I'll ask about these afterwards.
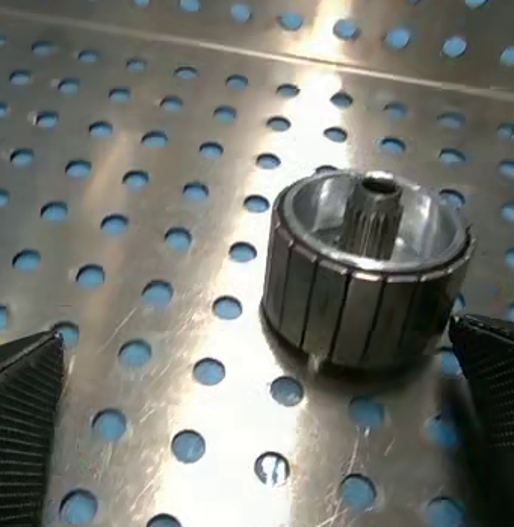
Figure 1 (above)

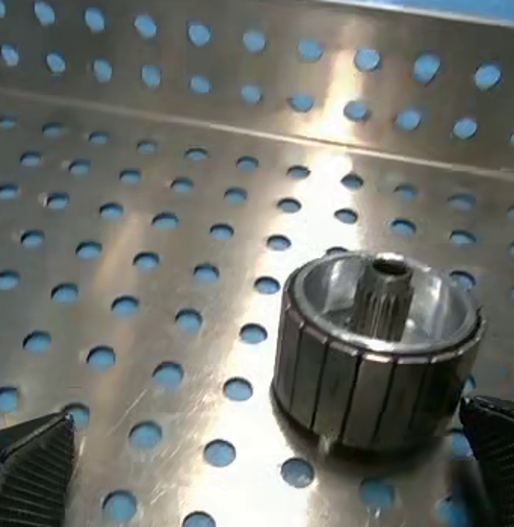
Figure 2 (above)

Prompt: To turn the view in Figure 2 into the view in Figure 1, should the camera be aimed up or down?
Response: Down.

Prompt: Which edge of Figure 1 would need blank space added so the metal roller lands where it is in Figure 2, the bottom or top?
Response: Top.

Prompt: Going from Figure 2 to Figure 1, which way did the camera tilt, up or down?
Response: Down.

